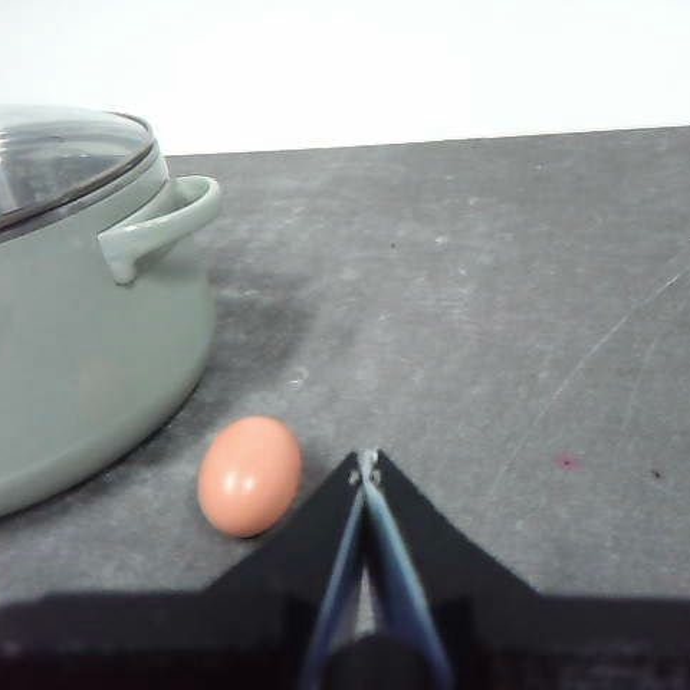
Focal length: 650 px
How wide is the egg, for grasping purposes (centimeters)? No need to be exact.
4 centimetres

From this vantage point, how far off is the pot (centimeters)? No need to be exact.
26 centimetres

